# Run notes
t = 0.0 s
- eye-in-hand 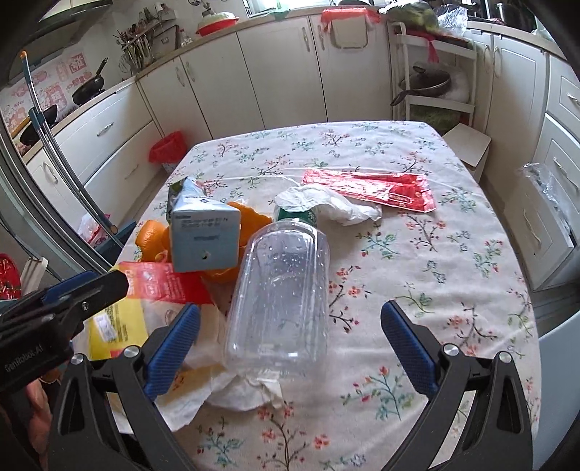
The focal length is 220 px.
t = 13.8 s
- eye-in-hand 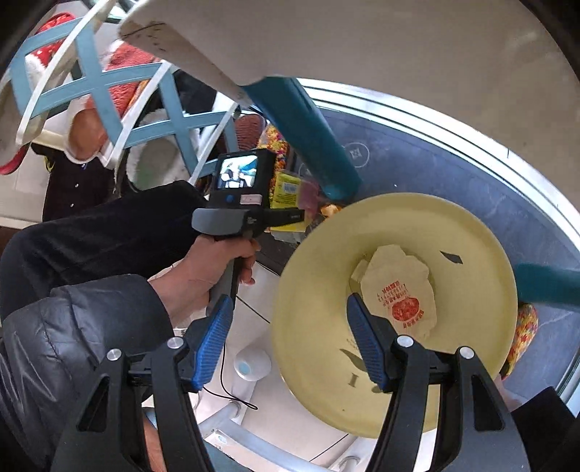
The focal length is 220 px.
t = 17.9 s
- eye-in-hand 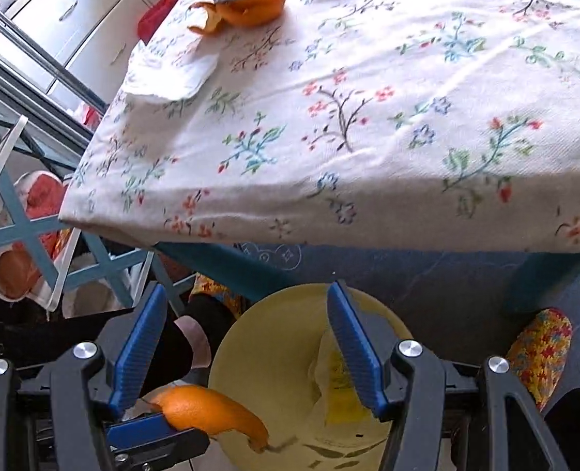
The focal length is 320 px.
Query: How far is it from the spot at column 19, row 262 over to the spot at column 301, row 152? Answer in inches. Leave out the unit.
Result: 21.6
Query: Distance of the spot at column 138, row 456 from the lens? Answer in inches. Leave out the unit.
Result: 4.7
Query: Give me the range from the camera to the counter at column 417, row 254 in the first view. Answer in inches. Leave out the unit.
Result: 7.0
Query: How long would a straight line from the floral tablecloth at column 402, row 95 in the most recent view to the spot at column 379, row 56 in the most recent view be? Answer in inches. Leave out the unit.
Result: 1.4
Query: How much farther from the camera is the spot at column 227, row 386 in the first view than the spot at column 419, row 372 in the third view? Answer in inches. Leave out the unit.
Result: 2.7
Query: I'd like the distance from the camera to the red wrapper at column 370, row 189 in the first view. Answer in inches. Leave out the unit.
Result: 9.1
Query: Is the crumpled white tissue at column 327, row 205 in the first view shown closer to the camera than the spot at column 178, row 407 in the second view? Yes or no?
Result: No.
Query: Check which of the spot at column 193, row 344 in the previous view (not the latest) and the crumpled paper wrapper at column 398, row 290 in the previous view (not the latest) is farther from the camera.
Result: crumpled paper wrapper at column 398, row 290 in the previous view (not the latest)
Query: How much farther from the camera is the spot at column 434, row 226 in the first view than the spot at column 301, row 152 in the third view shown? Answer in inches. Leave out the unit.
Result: 1.8
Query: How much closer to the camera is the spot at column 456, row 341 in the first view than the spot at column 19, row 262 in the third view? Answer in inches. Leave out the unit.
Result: 11.3
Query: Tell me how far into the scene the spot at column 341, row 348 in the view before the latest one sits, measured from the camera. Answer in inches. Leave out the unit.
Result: 11.1
